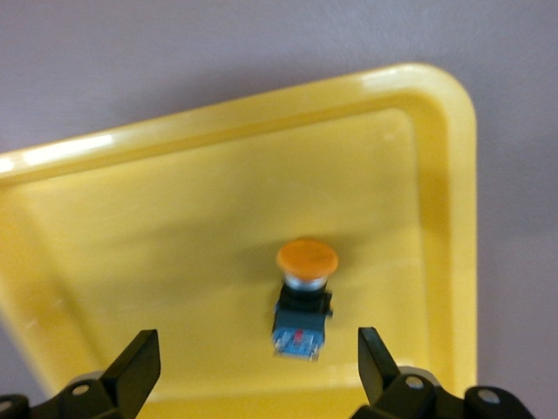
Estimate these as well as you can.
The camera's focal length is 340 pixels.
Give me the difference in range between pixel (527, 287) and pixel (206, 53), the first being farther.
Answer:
3.6 centimeters.
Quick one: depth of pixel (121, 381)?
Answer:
11.5 centimeters.
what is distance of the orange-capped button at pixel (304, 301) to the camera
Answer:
22.0 centimeters.
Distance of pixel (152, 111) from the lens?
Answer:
20.8 centimeters.
